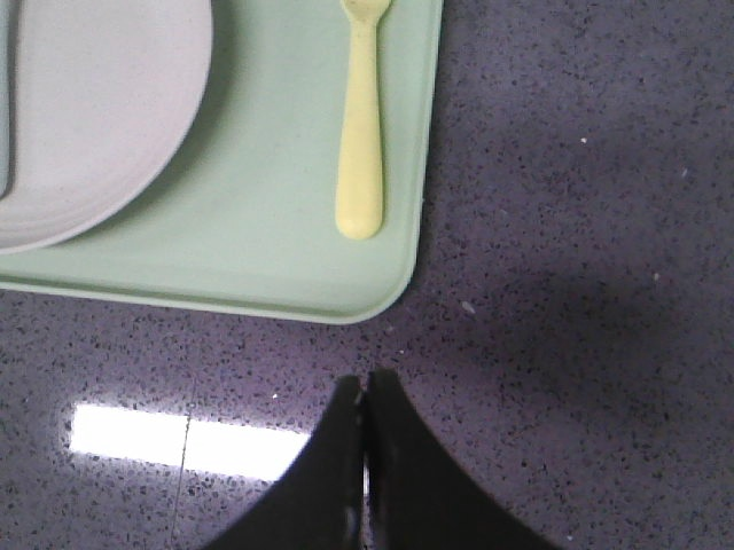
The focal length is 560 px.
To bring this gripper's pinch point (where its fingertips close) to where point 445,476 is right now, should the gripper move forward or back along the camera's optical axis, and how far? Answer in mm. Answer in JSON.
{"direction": "back", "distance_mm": 40}

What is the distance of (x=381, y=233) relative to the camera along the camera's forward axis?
26.5cm

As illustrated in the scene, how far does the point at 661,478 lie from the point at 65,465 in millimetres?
267

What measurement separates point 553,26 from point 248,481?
0.849 feet

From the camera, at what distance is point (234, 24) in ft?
0.92

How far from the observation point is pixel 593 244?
264mm

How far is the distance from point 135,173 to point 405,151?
0.12m

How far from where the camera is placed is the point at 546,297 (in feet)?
0.86

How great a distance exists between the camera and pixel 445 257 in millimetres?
266

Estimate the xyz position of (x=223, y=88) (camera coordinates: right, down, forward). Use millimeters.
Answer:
(-69, -84, 277)

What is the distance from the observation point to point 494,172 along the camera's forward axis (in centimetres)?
27.0

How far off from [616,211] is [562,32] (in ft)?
0.30

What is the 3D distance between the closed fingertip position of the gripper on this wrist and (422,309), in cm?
14.9

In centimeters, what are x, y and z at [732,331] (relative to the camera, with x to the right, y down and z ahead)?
(16.7, 3.2, 25.7)

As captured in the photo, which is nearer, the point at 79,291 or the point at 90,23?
the point at 79,291

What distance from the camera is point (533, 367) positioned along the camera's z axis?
0.26 metres

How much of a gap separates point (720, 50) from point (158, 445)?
1.061 feet

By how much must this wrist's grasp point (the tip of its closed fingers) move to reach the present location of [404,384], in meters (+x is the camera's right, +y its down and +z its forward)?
(0.016, 0.024, 0.143)

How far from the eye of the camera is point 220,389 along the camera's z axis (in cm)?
26.2

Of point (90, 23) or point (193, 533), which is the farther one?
point (90, 23)

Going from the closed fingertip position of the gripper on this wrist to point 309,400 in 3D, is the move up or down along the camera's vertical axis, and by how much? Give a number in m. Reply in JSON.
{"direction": "down", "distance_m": 0.032}

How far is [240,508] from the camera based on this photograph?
255 mm

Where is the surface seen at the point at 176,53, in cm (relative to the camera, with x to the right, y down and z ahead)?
(-8.9, -9.9, 27.0)

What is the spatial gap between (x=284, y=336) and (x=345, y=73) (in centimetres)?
13.0
